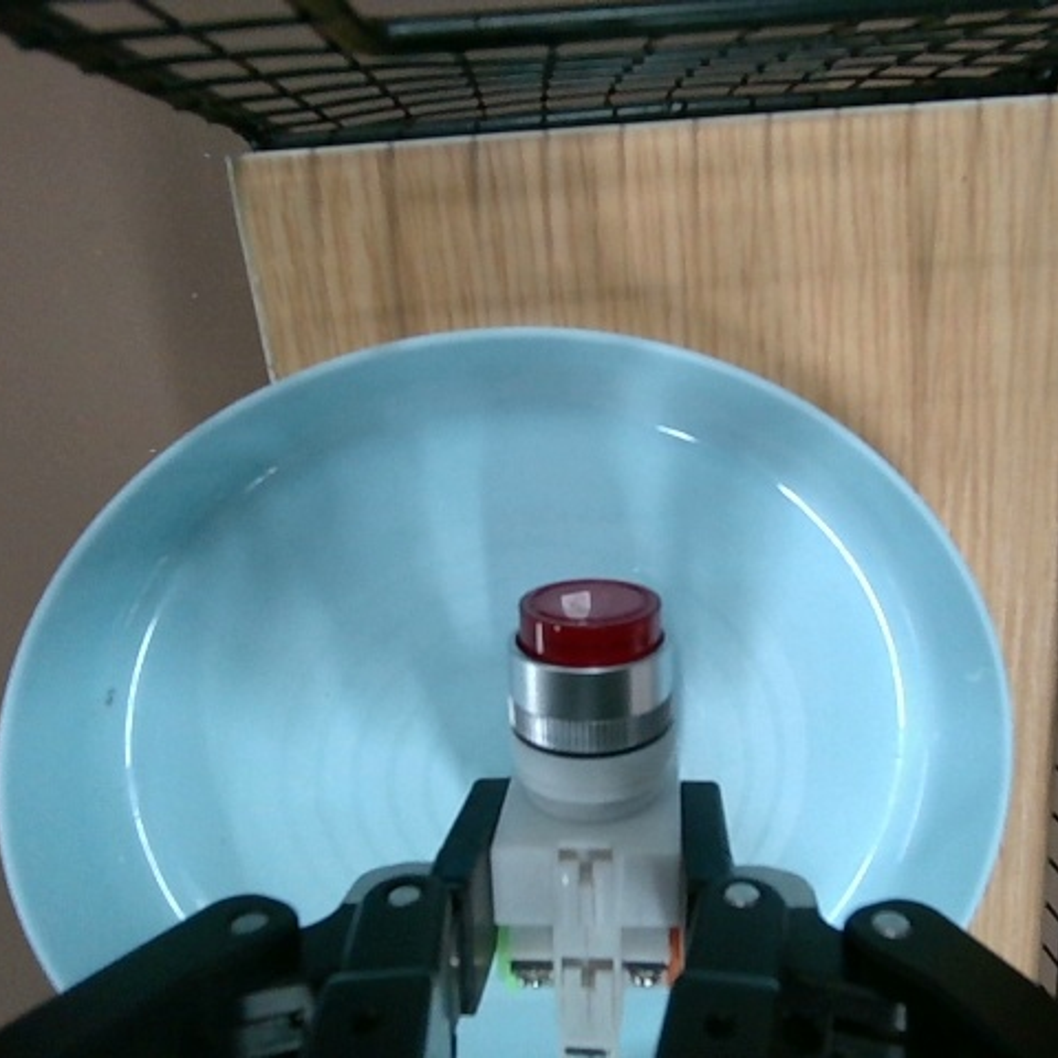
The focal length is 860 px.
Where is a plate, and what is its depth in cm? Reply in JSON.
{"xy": [261, 677], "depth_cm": 15.8}
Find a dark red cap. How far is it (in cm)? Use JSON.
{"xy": [576, 622], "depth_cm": 12.9}
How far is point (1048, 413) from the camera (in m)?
0.171
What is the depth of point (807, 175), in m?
0.152
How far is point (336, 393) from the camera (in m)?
0.131
